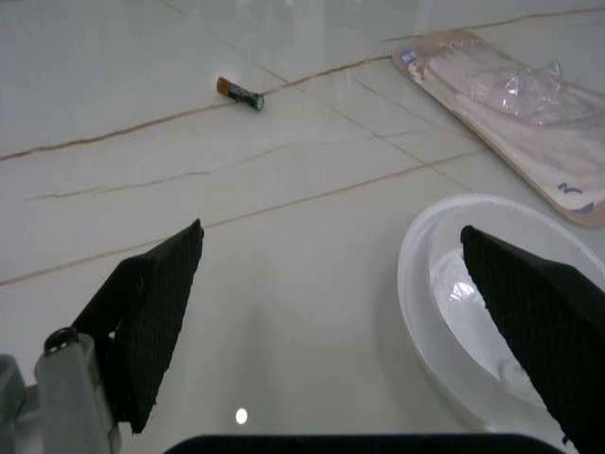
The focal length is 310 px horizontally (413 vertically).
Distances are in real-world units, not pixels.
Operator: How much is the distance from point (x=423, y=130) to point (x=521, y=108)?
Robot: 3.1 inches or so.
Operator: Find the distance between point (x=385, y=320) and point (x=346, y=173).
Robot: Roughly 3.4 inches in a straight line.
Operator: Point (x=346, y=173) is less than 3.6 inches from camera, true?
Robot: nope
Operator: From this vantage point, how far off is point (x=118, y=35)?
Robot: Looks like 13.4 inches.
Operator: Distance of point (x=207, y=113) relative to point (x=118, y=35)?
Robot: Estimated: 7.1 inches.
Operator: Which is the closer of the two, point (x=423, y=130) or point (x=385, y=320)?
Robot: It's point (x=385, y=320).
